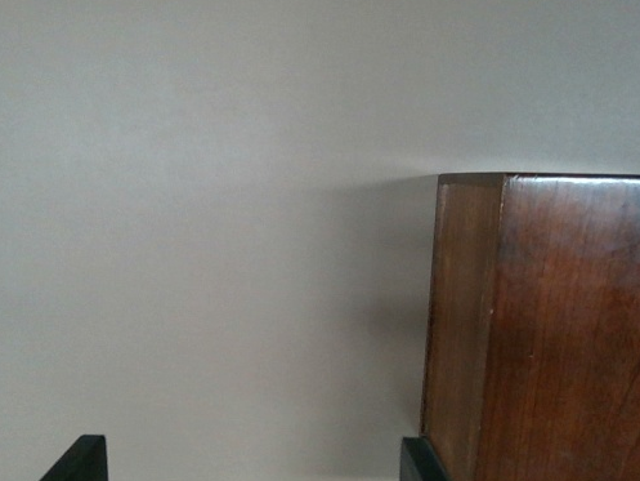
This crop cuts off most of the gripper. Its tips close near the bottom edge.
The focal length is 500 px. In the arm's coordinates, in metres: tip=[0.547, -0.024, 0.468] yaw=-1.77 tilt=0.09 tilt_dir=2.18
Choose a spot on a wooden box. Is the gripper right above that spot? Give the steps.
Wooden box: at (559, 382)
Spot straight below the gripper: (299, 268)
Gap right in the image: about 0.228 m
Gap up in the image: about -0.071 m
Image right, in the arm's axes = (cos(yaw), sin(yaw)) = (cos(-1.77), sin(-1.77)) = (-0.198, -0.980)
Image up, in the arm's axes = (-sin(yaw), cos(yaw)) = (0.980, -0.198)
Move = gap right * image right + gap up * image up = 0.228 * (-0.198, -0.980) + (-0.071) * (0.980, -0.198) = (-0.115, -0.209) m
New position = tip + move = (0.547, -0.024) + (-0.115, -0.209) = (0.432, -0.233) m
Distance to move = sqrt((-0.115)^2 + (-0.209)^2) = 0.239 m
Lined up (within 0.02 m)? 0.239 >= 0.02, so no
